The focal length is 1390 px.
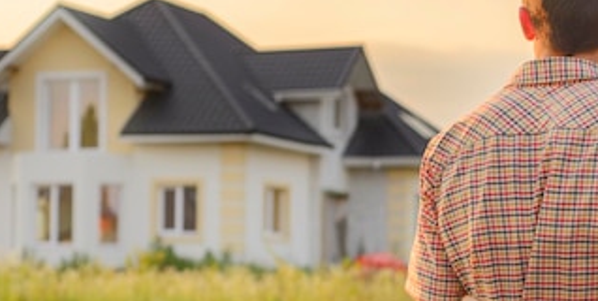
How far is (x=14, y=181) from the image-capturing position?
2923cm

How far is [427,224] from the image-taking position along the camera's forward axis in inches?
129

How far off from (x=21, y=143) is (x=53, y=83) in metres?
1.43

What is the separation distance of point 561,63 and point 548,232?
40 centimetres

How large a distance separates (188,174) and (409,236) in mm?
6754

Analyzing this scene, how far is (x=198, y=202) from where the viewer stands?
28.1 meters

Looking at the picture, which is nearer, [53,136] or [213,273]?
[213,273]

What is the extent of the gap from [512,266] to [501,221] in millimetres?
108

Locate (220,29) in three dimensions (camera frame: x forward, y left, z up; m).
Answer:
(33.53, 1.87, 2.91)

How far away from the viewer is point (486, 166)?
3.13 metres

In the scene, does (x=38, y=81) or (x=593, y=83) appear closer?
(x=593, y=83)

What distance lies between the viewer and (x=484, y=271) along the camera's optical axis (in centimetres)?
317

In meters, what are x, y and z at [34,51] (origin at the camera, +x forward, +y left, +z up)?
(29.29, 5.46, 2.05)

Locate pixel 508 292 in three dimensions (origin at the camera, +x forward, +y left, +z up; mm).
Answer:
(3150, -478, -325)

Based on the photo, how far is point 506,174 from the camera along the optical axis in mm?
3099

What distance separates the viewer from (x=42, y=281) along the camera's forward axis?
1456 centimetres

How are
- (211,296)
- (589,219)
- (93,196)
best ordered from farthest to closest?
1. (93,196)
2. (211,296)
3. (589,219)

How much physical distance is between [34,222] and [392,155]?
8.39m

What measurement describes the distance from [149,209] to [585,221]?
25.6 meters

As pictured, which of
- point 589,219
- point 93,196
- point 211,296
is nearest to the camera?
point 589,219

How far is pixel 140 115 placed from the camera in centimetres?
2863

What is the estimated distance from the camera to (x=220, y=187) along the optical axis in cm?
2783

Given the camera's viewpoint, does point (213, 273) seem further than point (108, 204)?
No
